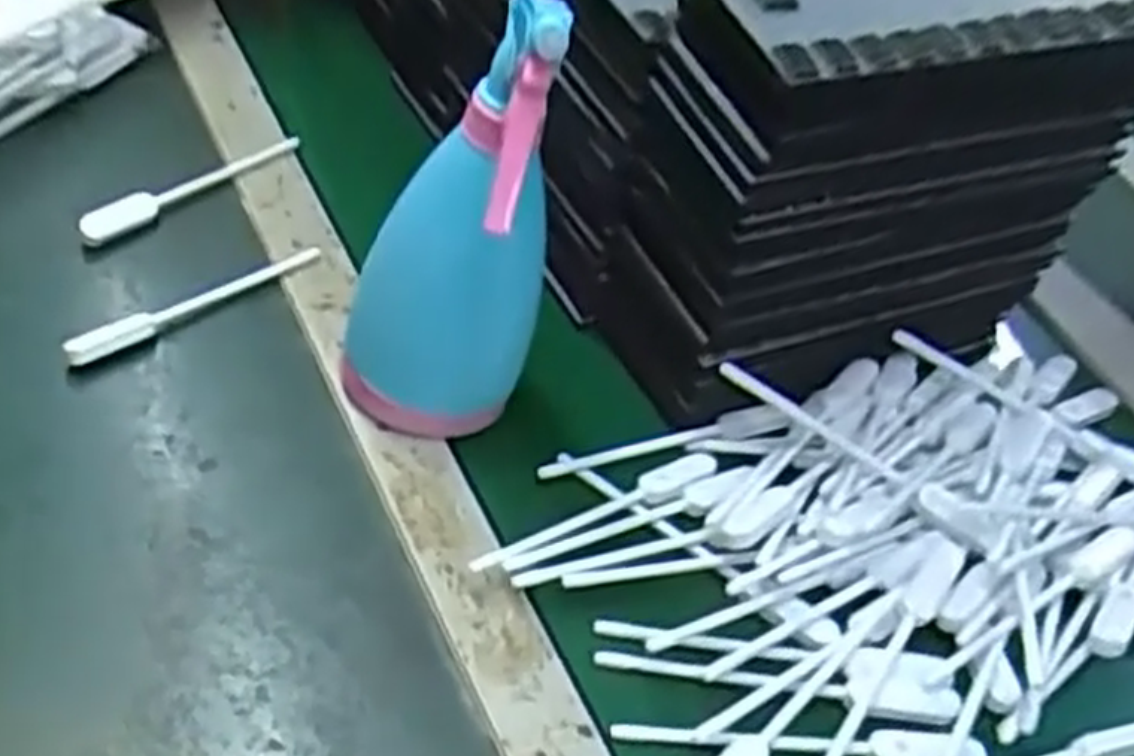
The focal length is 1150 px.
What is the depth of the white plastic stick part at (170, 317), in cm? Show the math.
Opposite edges: (64, 359), (320, 256)
Actual size ≈ 13.5 cm
Apparent size = √((320 - 64)² + (359 - 256)²) = 276 px
Depth = focal length · actual size / apparent size = 1150 · 13.5 / 276 = 56.2 cm
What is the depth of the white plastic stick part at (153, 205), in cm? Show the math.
Opposite edges: (80, 237), (298, 140)
Actual size ≈ 12.8 cm
Apparent size = √((298 - 80)² + (237 - 140)²) = 239 px
Depth = focal length · actual size / apparent size = 1150 · 12.8 / 239 = 61.6 cm
